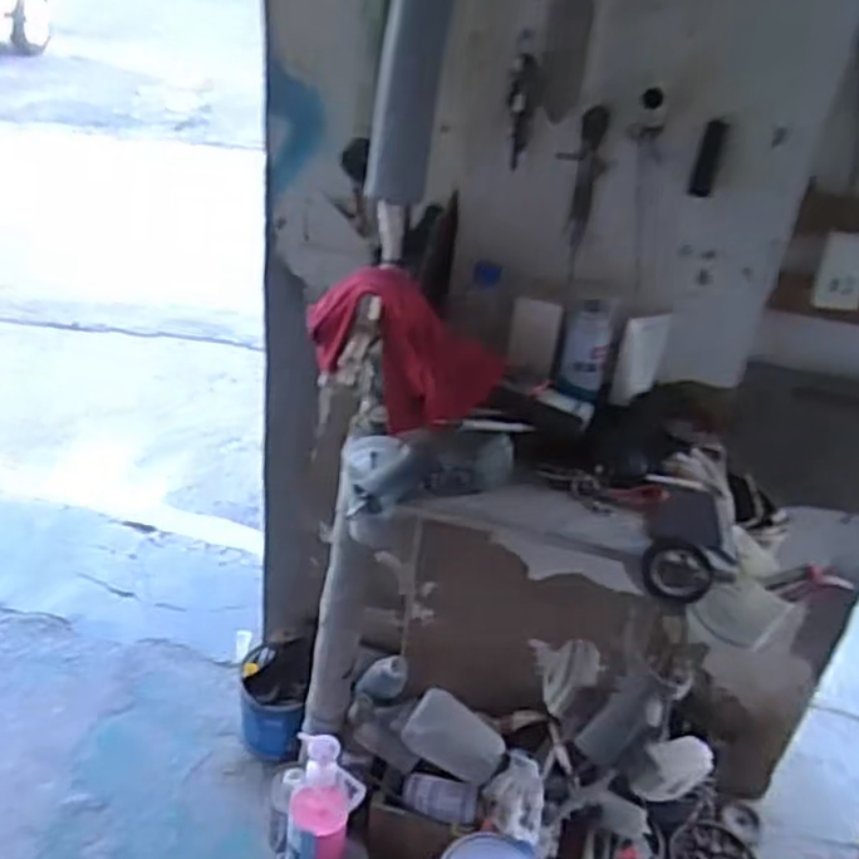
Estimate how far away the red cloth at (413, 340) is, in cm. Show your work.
Edge pixels: (328, 289), (467, 416)
Physical size ~ 21.9 cm
Size in the image = sqrt((467 - 328)**2 + (416 - 289)**2) = 188 px
Focal length ~ 900 px
Depth = focal length * physical size / size in the image = 900 * 21.9 / 188 = 104.8 cm
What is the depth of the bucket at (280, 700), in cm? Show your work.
Edge pixels: (279, 641), (272, 764)
Physical size ~ 22.3 cm
Size in the image = sqrt((279 - 272)**2 + (764 - 641)**2) = 123 px
Depth = focal length * physical size / size in the image = 900 * 22.3 / 123 = 163.2 cm
